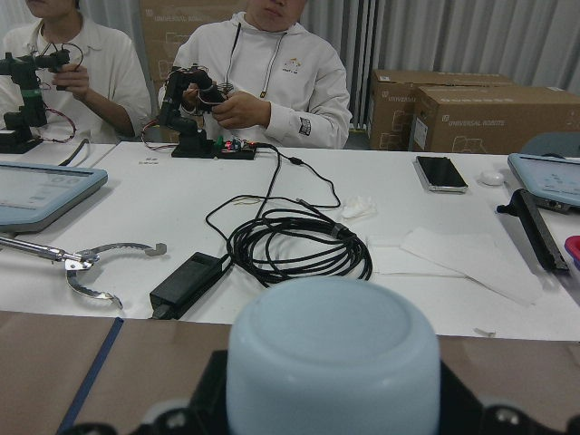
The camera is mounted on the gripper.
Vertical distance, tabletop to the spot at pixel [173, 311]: 0.018 meters
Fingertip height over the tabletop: 0.279 meters
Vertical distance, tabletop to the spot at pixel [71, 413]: 0.081 meters
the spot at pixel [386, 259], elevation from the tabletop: 0.000 meters
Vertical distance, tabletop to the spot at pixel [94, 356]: 0.081 meters
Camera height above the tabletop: 0.412 meters
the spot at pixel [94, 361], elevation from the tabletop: 0.081 meters
